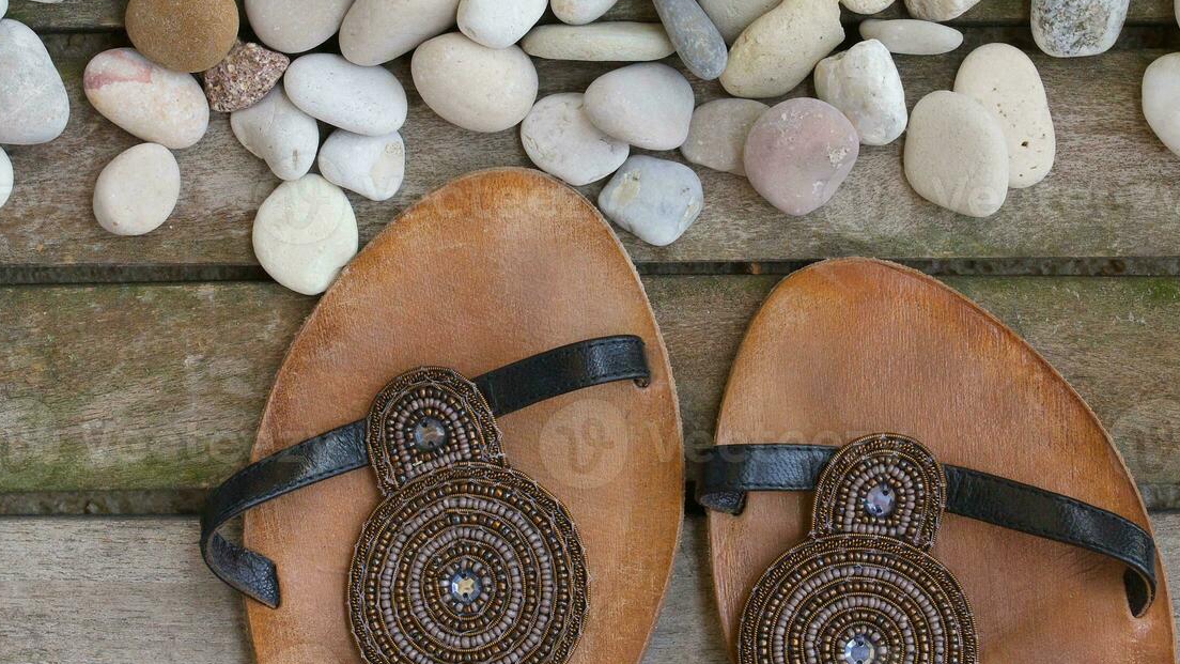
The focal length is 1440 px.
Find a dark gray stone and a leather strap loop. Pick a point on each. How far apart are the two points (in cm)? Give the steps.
Dark gray stone: pixel (686, 22), depth ≈ 30.8 cm
Leather strap loop: pixel (962, 502), depth ≈ 30.6 cm
Offset in the image plane ≈ 11.8 cm
Depth offset = 30.8 - 30.6 = 0.2 cm
Total distance = √(offset in the image plane² + depth offset²) = √(11.8² + 0.2²) = 11.8 cm
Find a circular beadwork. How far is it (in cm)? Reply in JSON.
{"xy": [467, 589], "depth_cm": 30.6}
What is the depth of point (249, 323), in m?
0.323
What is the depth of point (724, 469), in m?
0.303
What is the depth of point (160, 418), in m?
0.323
